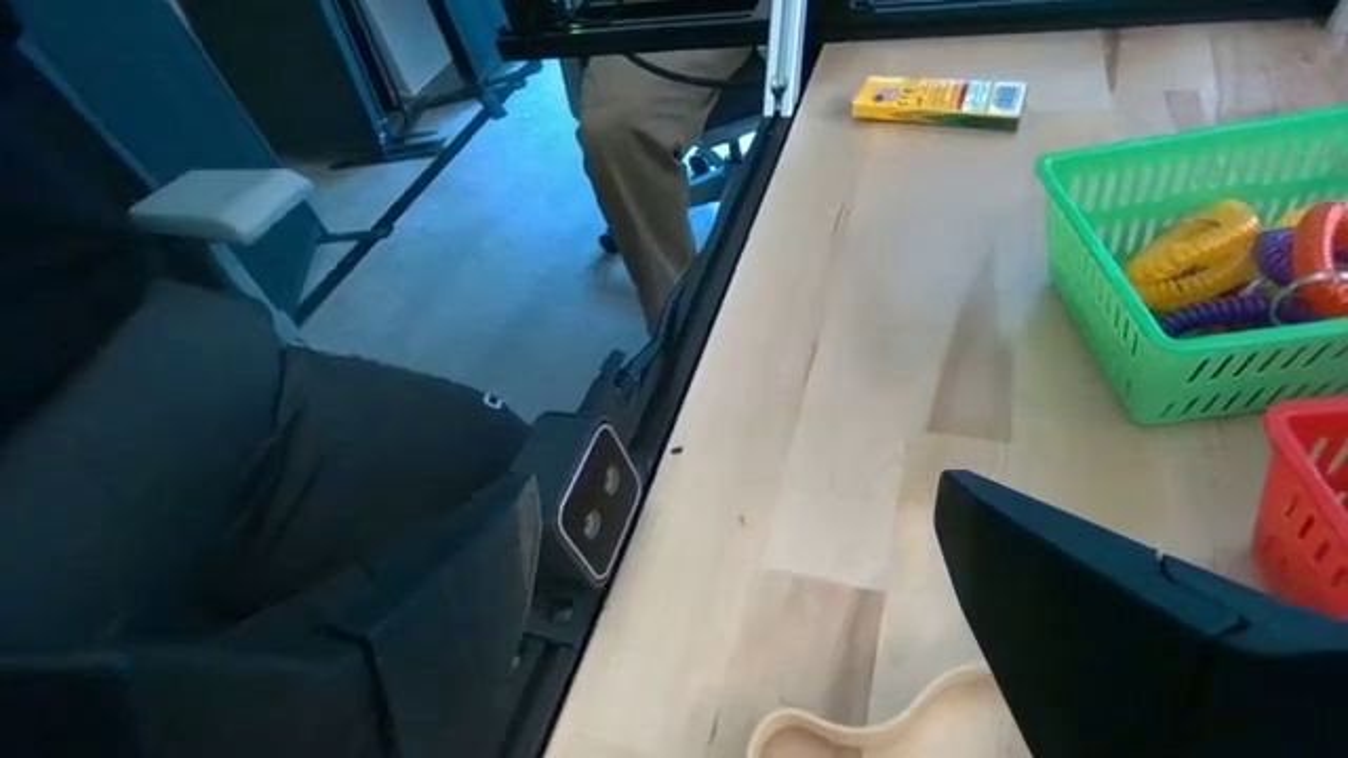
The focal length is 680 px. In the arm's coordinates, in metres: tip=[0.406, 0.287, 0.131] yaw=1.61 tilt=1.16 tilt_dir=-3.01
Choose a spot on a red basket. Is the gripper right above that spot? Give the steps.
Red basket: pixel (1302, 516)
Where the gripper would land: (824, 752)
Gap right in the image ≈ 0.134 m
Gap up in the image ≈ 0.036 m
Image right, in the arm's axes = (cos(yaw), sin(yaw)) = (cos(1.61), sin(1.61)) = (-0.039, 0.999)
Image up, in the arm's axes = (-sin(yaw), cos(yaw)) = (-0.999, -0.039)
Move = gap right · image right + gap up · image up = 0.134 · (-0.039, 0.999) + 0.036 · (-0.999, -0.039) = (-0.041, 0.132) m
Target = tip + move = (0.406, 0.287) + (-0.041, 0.132) = (0.365, 0.419) m
Distance to move = √((-0.041)² + 0.132²) = 0.138 m
Lined up (within 0.02 m)? 0.138 ≥ 0.02, so no
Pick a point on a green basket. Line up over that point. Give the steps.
Green basket: pixel (1271, 161)
Where the gripper would land: (824, 752)
Gap right in the image ≈ 0.211 m
Gap up in the image ≈ 0.191 m
Image right, in the arm's axes = (cos(yaw), sin(yaw)) = (cos(1.61), sin(1.61)) = (-0.039, 0.999)
Image up, in the arm's axes = (-sin(yaw), cos(yaw)) = (-0.999, -0.039)
Move = gap right · image right + gap up · image up = 0.211 · (-0.039, 0.999) + 0.191 · (-0.999, -0.039) = (-0.199, 0.203) m
Target = tip + move = (0.406, 0.287) + (-0.199, 0.203) = (0.207, 0.490) m
Distance to move = √((-0.199)² + 0.203²) = 0.284 m
Lined up before moving (within 0.02 m)? 0.284 ≥ 0.02, so no
